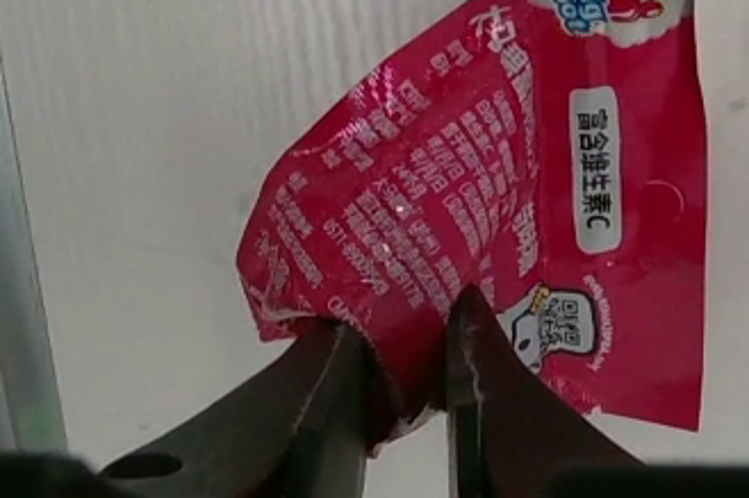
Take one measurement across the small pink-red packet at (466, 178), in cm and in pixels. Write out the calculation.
Actual size ≈ 7.4 cm
Edges: (270, 172), (706, 186)
Apparent size = √((706 − 270)² + (186 − 172)²) = 436 px
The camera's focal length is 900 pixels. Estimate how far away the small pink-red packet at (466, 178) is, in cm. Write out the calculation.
Distance = focal length × actual size / apparent size = 900 × 7.4 / 436 = 15.3 cm
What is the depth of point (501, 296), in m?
0.145
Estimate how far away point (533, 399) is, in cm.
9.4
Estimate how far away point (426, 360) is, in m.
0.129
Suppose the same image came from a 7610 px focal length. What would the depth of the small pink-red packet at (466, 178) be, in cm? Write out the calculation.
Distance = focal length × actual size / apparent size = 7610 × 7.4 / 436 = 129.2 cm
